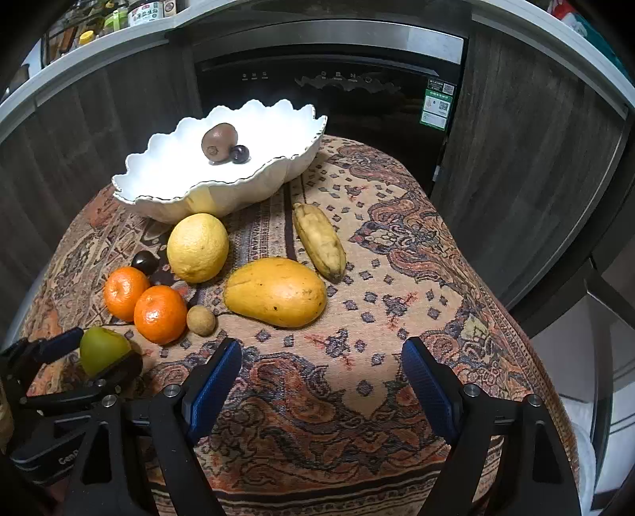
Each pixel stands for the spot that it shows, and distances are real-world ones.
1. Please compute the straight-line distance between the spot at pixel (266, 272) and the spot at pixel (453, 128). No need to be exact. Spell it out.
thirty-eight centimetres
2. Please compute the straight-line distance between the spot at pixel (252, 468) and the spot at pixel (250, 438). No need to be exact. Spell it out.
two centimetres
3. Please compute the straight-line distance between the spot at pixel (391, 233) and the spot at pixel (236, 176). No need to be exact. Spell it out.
twenty-one centimetres
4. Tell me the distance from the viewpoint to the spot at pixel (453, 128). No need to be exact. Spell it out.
thirty-one centimetres
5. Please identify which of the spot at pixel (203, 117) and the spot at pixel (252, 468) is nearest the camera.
the spot at pixel (252, 468)
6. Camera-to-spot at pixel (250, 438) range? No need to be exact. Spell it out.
twelve centimetres
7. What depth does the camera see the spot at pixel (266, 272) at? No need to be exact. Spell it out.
sixteen centimetres
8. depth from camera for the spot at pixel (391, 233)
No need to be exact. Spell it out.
twenty-three centimetres
